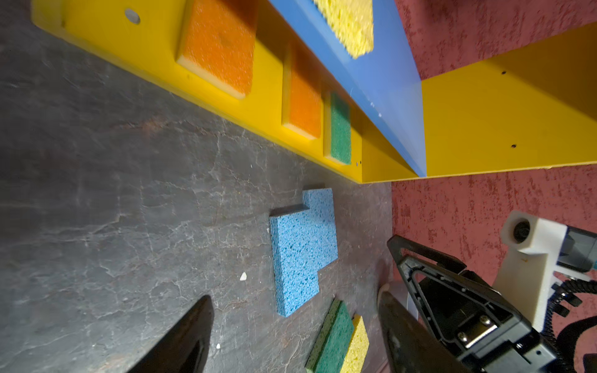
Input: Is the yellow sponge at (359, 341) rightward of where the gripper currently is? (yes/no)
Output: Yes.
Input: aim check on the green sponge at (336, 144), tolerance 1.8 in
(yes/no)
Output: No.
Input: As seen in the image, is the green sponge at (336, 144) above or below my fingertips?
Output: In the image, the green sponge at (336, 144) is above the fingertips.
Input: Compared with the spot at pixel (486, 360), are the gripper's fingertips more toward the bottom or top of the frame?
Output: The gripper's fingertips are closer to the top edge than the spot at pixel (486, 360).
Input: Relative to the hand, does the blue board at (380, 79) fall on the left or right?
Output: Confirmed: right.
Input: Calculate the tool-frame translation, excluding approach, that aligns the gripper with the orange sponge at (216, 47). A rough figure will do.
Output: The gripper should go 0.07 m left and 0.11 m up.
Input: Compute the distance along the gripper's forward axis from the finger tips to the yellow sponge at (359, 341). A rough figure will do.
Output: About 0.18 m.
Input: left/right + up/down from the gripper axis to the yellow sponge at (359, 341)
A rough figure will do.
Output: To line the gripper up with the yellow sponge at (359, 341) in its own frame, it should move 0.13 m right and 0.36 m down.
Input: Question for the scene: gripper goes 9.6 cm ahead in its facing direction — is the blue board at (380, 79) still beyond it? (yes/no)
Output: Yes.
